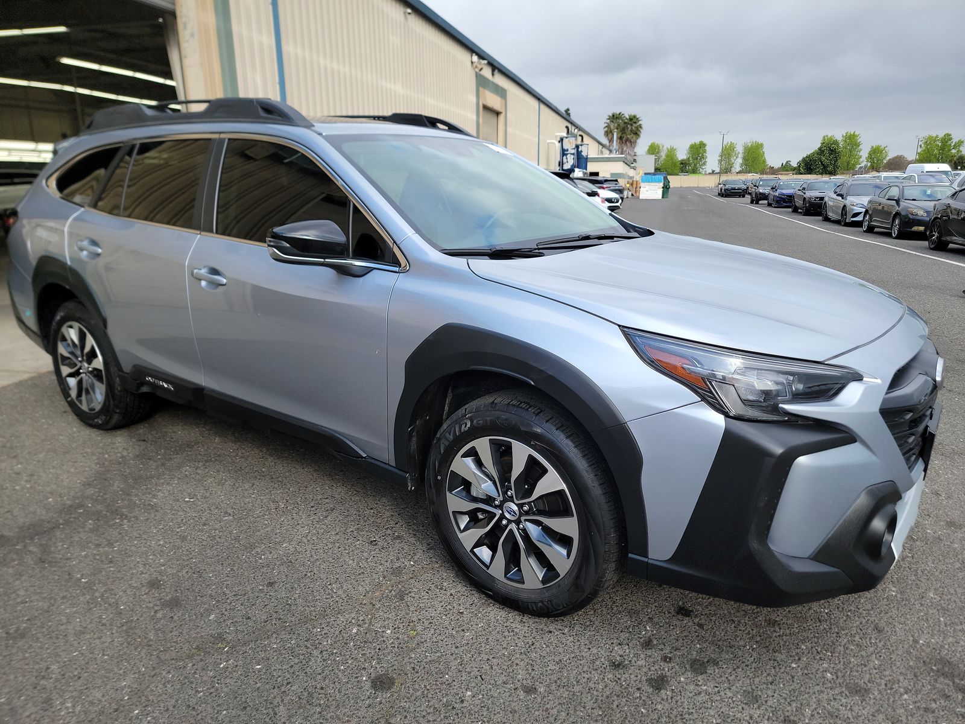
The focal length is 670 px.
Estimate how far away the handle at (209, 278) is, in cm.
272.5
